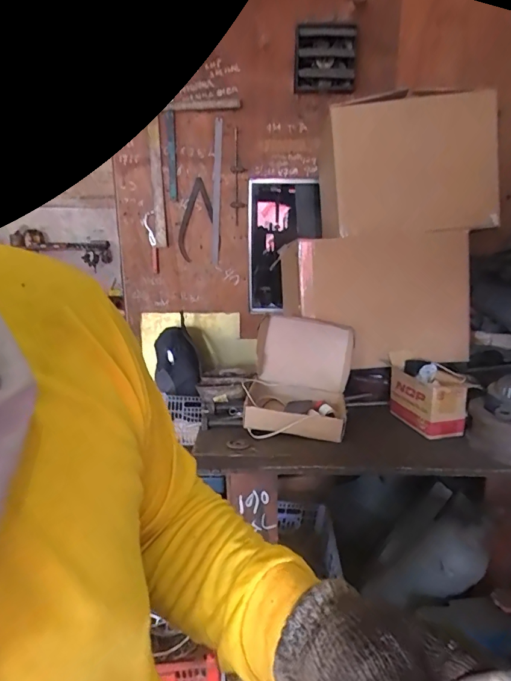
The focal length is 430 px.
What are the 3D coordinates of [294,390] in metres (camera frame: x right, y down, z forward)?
(0.122, 0.154, 1.326)

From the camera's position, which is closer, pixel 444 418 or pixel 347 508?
pixel 444 418

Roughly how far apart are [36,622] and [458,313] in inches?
60.95

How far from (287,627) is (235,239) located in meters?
1.764

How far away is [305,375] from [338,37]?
125.6 centimetres

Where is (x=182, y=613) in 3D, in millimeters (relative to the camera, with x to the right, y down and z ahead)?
(-55, 204, 320)

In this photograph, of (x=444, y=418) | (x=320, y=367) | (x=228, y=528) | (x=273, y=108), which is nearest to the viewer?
(x=228, y=528)

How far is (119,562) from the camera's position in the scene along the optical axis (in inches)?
7.97

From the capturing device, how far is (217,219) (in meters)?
1.841

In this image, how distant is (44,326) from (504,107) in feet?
5.008

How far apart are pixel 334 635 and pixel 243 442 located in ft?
2.925

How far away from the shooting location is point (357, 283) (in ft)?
6.022

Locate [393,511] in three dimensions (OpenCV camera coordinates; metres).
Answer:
(0.516, 0.638, 1.600)

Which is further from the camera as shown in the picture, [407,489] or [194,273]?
[194,273]

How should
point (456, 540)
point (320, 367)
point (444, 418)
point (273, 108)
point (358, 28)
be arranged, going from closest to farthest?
point (456, 540)
point (444, 418)
point (320, 367)
point (358, 28)
point (273, 108)

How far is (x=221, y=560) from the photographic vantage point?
1.028 feet

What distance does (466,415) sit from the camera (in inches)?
44.99

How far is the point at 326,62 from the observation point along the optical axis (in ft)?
5.272

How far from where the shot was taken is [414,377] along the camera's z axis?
1218 millimetres

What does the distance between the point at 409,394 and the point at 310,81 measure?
4.062 feet

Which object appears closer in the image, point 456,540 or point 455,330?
point 456,540

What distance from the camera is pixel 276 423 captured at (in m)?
1.147

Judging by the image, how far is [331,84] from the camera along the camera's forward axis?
1620 millimetres
